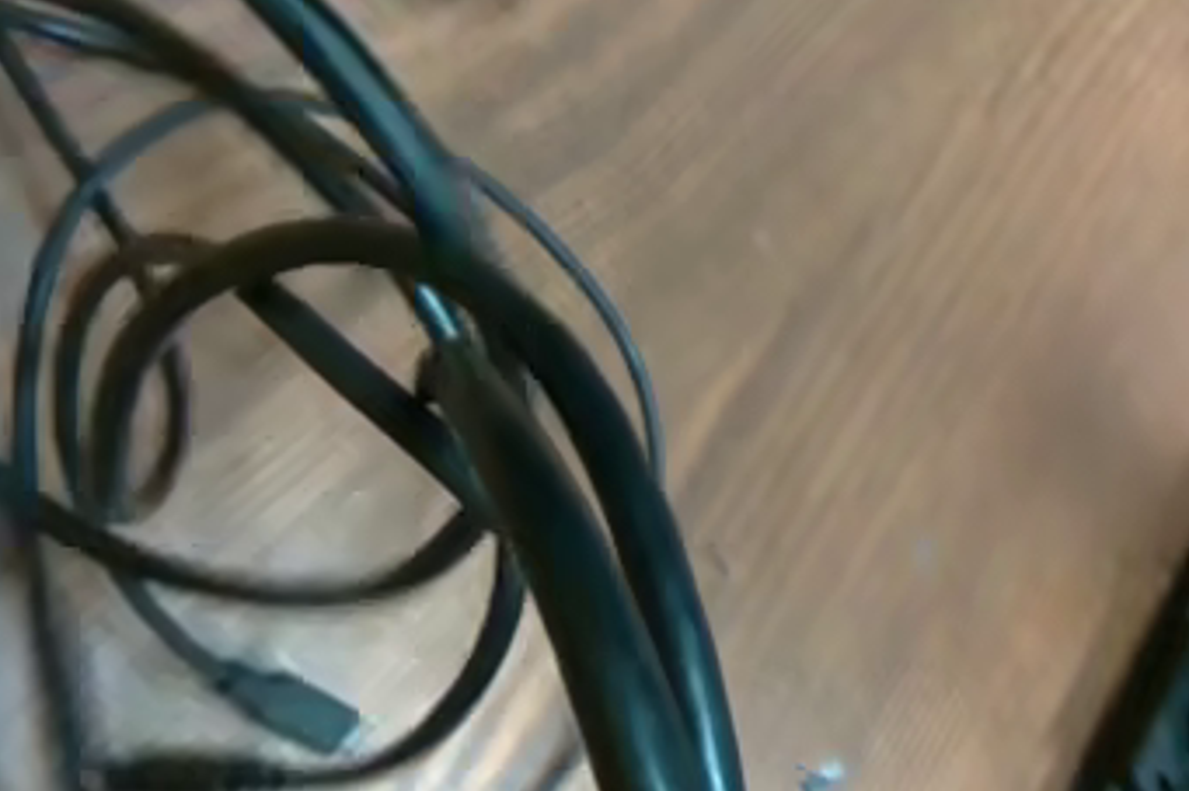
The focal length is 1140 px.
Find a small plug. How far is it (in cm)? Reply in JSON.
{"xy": [273, 695], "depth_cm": 25.8}
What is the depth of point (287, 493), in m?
0.266
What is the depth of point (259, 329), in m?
0.267
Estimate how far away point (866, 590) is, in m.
0.372
